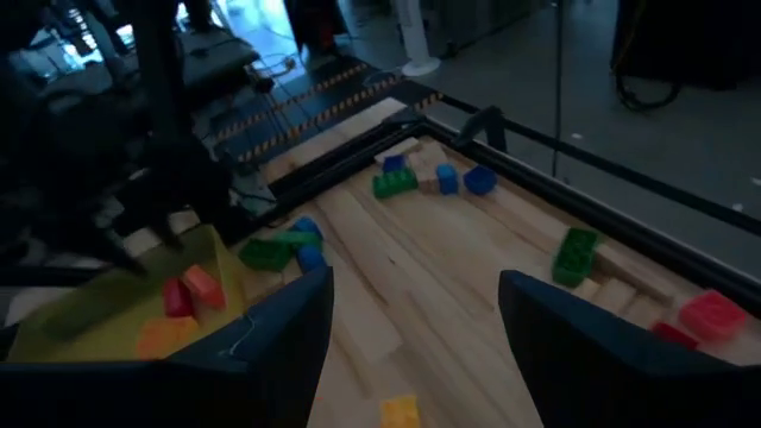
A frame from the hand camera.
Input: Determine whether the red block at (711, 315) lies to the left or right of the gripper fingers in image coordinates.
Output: Right
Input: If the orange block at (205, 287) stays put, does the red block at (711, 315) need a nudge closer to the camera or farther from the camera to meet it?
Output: Farther
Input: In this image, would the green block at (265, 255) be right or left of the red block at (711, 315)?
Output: Left
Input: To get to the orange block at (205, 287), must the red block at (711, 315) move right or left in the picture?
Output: Left
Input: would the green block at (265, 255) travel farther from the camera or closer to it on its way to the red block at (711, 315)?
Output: Closer
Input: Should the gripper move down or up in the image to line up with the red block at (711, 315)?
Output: Down
